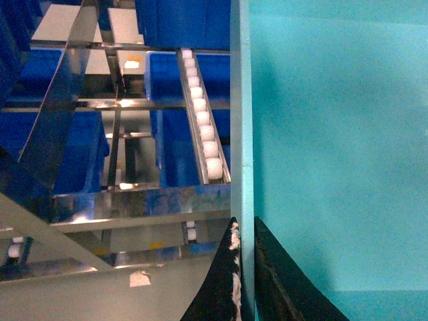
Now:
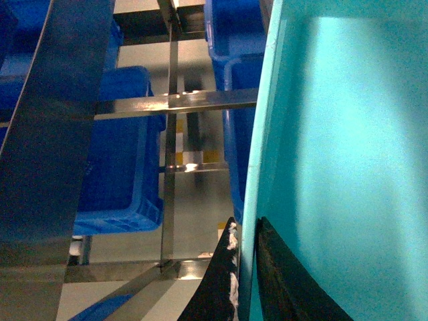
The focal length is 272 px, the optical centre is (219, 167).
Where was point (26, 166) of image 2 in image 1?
[50, 113]
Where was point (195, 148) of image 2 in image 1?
[131, 181]
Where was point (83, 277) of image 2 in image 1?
[22, 273]
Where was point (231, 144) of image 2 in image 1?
[161, 156]
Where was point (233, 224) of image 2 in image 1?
on the gripper
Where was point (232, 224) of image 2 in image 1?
on the gripper
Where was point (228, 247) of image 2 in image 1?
on the gripper
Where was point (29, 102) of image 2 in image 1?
[53, 86]
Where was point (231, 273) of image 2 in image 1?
on the gripper
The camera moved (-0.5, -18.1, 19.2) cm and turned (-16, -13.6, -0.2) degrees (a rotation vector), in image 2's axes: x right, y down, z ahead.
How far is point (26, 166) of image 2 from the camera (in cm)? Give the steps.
In image 1: (50, 113)
Lens distortion: small
Corrected for the turn = (50, 113) rotated by (16, 13.6, 0.2) degrees = (119, 38)
Shift in y = 38 - 166 = -128 px
Pixels from centre = 38 - 167 = -129 px
Depth = (focal length * move down - pixels from centre * move ahead) / shift = (272 * (-18.1) - (-129) * 19.2) / (-128) = (-4923.2 - (-2476.8)) / (-128) = -2446.4 / (-128) = 19.1 cm
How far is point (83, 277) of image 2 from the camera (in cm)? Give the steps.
In image 1: (22, 273)
Lens distortion: small
Corrected for the turn = (22, 273) rotated by (16, 13.6, 0.2) degrees = (115, 184)
Shift in y = 184 - 277 = -93 px
Pixels from centre = 184 - 167 = 17 px
Depth = (focal length * move down - pixels from centre * move ahead) / shift = (272 * (-18.1) - 17 * 19.2) / (-93) = (-4923.2 - 326.4) / (-93) = -5249.6 / (-93) = 56.4 cm
